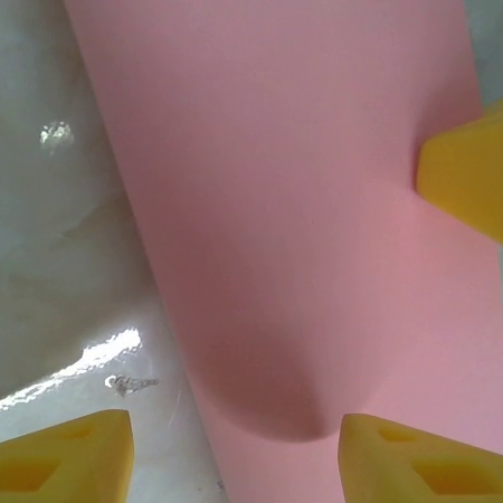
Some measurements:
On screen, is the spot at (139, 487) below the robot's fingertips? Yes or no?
Yes
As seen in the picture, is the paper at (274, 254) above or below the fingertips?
Above
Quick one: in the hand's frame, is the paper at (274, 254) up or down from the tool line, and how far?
Up: 1.2 inches
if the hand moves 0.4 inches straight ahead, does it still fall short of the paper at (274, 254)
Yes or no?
Yes
